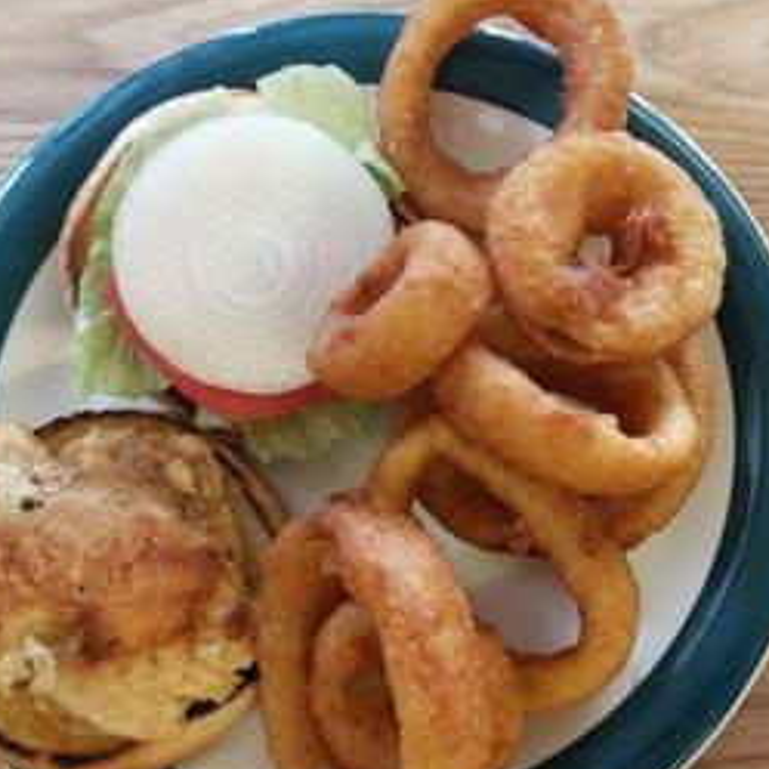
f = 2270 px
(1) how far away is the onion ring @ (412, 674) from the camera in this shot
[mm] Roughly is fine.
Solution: 574
